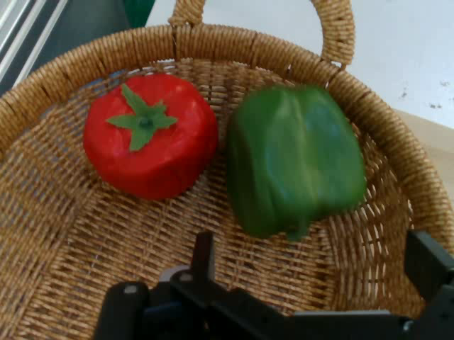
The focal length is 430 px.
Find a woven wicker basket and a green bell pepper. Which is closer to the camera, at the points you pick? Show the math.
Woven wicker basket: pixel (64, 234), depth ≈ 27.8 cm
Green bell pepper: pixel (295, 159), depth ≈ 21.4 cm
Comparison: 21.4 < 27.8
Closer: green bell pepper
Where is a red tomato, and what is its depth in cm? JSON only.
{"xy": [151, 135], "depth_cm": 23.5}
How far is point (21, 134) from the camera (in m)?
0.257
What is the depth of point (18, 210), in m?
0.264
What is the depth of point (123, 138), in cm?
23.3
